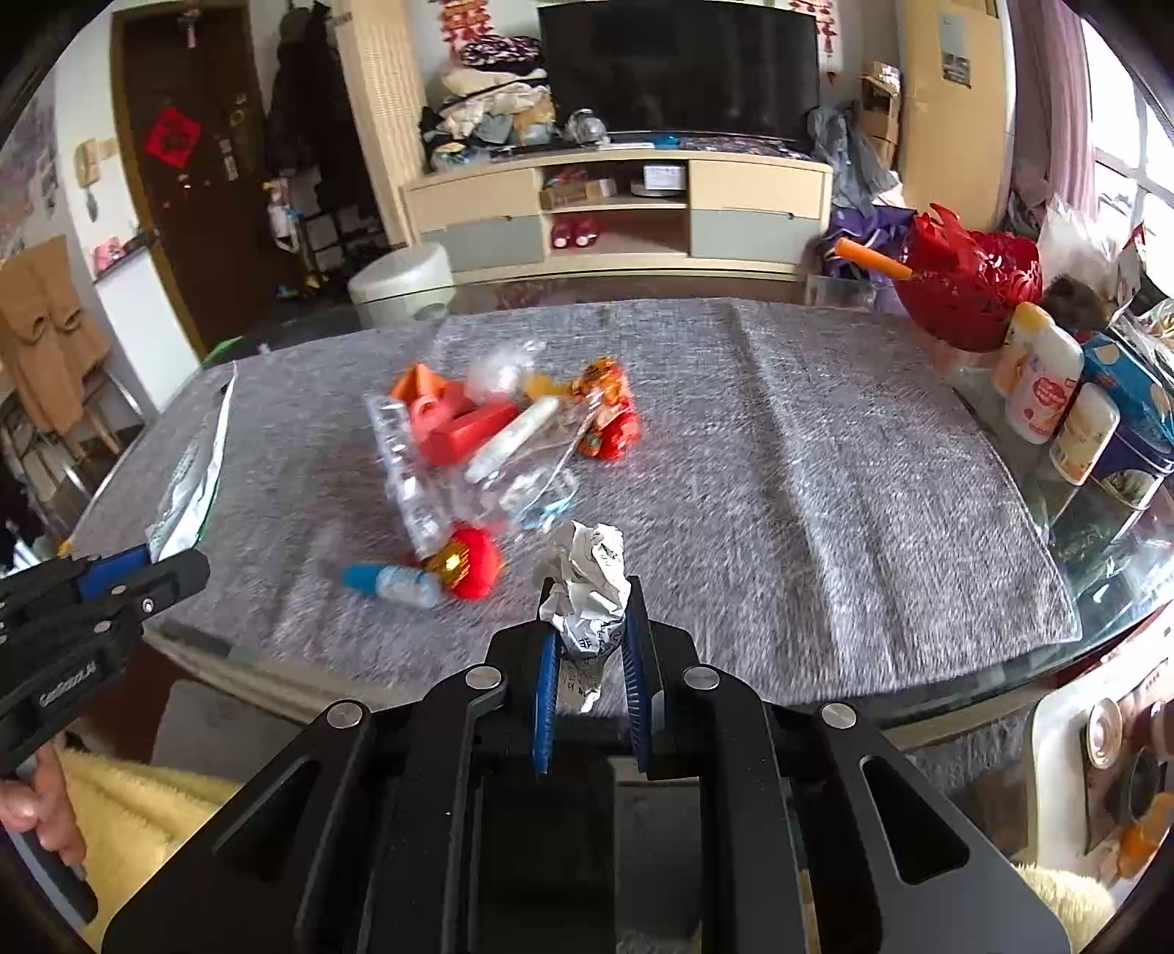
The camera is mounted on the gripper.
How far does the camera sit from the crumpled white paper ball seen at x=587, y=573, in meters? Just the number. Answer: 0.100
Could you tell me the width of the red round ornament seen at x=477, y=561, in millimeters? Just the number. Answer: 33
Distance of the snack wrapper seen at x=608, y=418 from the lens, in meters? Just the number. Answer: 0.259
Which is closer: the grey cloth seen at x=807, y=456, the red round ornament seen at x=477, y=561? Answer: red round ornament
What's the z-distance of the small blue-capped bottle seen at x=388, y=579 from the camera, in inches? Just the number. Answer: 8.7
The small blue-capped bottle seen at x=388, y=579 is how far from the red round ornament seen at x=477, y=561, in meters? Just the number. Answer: 0.053
